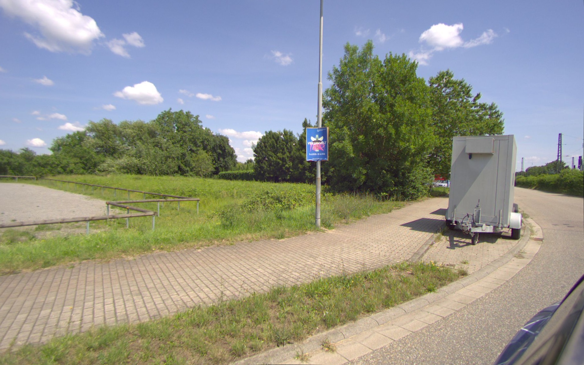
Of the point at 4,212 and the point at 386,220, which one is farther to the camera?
the point at 4,212

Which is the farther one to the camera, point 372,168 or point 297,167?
point 297,167

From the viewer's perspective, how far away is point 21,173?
175ft

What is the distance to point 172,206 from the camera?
21.1 m

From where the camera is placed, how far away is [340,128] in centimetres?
1830

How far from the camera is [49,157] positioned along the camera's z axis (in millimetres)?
57010

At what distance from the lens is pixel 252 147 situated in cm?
6319

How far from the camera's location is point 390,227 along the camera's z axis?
338 inches

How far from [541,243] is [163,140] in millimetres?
77000

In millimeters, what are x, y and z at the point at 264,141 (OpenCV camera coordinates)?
(-4755, -7349, 61873)

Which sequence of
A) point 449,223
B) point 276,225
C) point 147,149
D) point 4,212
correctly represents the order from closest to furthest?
1. point 276,225
2. point 449,223
3. point 4,212
4. point 147,149

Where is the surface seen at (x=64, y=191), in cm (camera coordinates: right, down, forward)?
(-2419, 128, 3258)

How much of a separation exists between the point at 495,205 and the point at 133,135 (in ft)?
247

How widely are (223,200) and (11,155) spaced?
176 feet

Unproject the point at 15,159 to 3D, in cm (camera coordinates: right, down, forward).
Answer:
(-4739, -329, 5243)

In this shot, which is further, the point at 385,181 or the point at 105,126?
the point at 105,126

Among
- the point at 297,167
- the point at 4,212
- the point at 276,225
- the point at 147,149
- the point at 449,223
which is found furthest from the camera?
the point at 147,149

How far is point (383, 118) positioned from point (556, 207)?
473 inches

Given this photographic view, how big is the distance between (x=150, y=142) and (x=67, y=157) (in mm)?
15942

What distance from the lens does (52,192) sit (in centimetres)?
3067

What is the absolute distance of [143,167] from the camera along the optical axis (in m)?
65.9

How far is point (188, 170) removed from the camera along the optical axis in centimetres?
7696

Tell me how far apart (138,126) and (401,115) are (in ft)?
229
